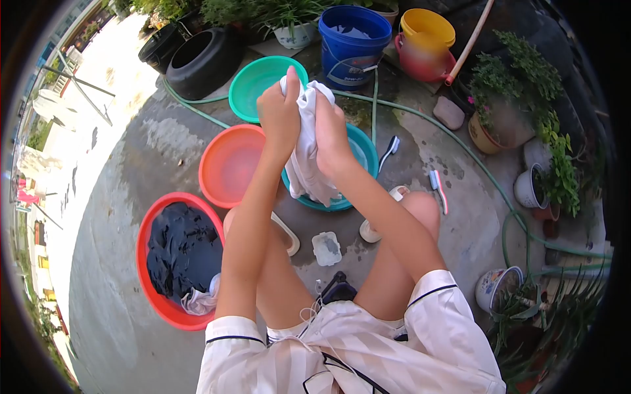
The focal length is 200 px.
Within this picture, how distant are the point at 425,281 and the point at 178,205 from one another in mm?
892

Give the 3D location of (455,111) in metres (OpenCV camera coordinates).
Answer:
(0.731, -0.424, 0.774)

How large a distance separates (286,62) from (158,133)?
976 millimetres

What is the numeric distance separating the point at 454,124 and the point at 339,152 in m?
0.919

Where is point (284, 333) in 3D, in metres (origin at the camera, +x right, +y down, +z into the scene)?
(-0.065, 0.328, 0.393)

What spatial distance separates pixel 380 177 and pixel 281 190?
1.390 ft

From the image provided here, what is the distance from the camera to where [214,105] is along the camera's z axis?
1.010 metres

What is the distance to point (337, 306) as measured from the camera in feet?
1.495

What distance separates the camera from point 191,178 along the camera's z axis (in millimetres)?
922

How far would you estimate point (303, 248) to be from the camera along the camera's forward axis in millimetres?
775

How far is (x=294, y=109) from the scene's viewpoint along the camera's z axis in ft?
0.803

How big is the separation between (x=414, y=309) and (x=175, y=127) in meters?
1.427

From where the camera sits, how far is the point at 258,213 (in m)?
0.272

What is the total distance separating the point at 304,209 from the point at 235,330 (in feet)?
2.097

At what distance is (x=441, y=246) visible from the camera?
2.300ft

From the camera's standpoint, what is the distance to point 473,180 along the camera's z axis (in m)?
0.751

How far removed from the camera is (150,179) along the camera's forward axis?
0.981 metres

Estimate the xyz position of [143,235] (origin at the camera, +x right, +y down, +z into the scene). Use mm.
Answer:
(-814, 198, 711)
